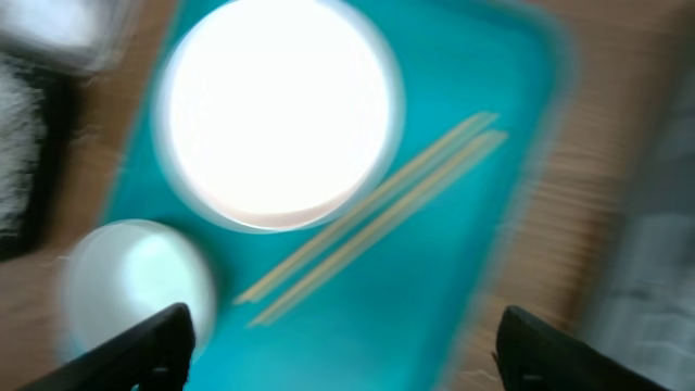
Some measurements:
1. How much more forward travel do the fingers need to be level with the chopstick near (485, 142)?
0.189 m.
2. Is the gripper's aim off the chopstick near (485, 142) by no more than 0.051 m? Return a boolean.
False
